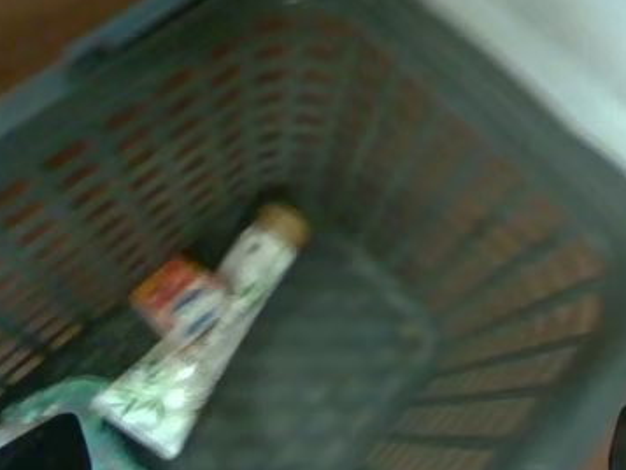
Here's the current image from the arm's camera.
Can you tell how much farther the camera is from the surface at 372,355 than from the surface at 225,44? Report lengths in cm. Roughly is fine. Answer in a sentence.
It's 16 cm deeper.
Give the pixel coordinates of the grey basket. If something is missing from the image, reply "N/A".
495,83
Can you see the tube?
yes
